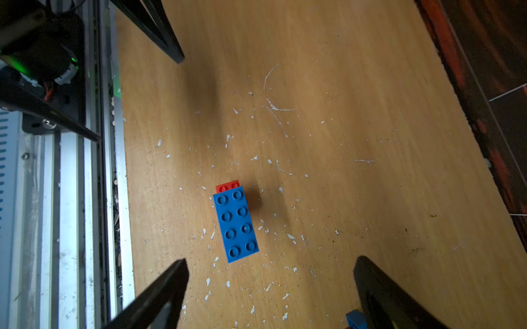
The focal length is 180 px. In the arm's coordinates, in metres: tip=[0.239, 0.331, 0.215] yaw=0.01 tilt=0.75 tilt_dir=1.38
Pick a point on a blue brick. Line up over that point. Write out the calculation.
Blue brick: at (238, 237)
Where the gripper would land: (251, 243)
Gap right in the picture: about -0.013 m
Gap up in the picture: about 0.005 m
Picture right, in the arm's axes = (cos(yaw), sin(yaw)) = (cos(0.01), sin(0.01)) = (1.000, 0.010)
Picture up, in the arm's axes = (-sin(yaw), cos(yaw)) = (-0.010, 1.000)
Move = gap right * picture right + gap up * picture up = -0.013 * (1.000, 0.010) + 0.005 * (-0.010, 1.000) = (-0.013, 0.005) m
Target = tip + move = (0.239, 0.331) + (-0.013, 0.005) = (0.226, 0.336) m
Distance to move = sqrt((-0.013)^2 + 0.005^2) = 0.014 m
Lined up to begin with (within 0.02 m)? 0.014 < 0.02, so yes
